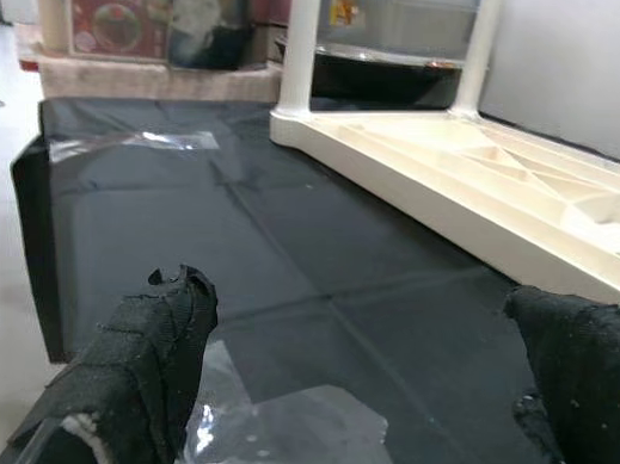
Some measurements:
depth offset the spot at pixel (275,447) relative to the spot at pixel (170,459) = 13.1 cm
the spot at pixel (151,76) z distance from camera = 101.6 cm
z offset the spot at pixel (283,175) from the spot at pixel (277,435) = 28.6 cm
